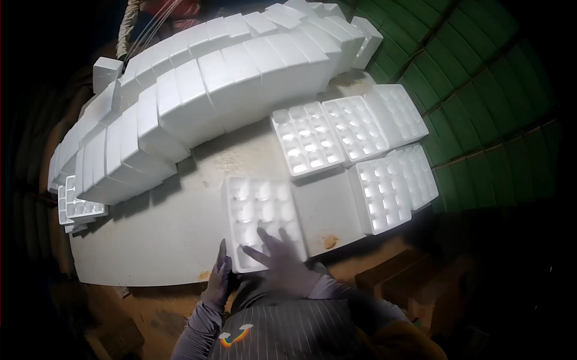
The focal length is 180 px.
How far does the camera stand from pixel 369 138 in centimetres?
60.4

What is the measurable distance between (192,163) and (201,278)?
400mm

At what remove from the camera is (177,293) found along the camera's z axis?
3.257 ft

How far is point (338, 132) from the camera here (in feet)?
1.934

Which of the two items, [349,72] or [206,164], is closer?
[206,164]

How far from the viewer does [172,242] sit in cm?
52.1

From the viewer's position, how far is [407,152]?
61.7 cm

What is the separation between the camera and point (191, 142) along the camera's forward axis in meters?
0.544

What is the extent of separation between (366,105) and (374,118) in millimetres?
62

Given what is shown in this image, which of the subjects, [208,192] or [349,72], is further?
[349,72]

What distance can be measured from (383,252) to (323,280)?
1.412 metres

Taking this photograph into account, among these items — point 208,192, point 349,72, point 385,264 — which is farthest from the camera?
point 385,264

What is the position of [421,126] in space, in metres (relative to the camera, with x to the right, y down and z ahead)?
(0.508, -0.230, 0.558)

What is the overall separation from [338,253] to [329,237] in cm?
90.9

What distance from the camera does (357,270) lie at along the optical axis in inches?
52.65

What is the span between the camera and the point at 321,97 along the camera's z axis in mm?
662

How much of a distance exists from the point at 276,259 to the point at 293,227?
10.8 cm

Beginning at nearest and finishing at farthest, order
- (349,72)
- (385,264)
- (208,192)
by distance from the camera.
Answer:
1. (208,192)
2. (349,72)
3. (385,264)

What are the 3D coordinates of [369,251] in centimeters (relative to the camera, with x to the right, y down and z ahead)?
(69.7, 58.2, 144.0)

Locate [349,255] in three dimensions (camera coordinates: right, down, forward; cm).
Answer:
(48.6, 58.1, 139.8)

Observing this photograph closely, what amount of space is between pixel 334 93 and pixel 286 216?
0.561 m

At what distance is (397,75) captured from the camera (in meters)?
0.618
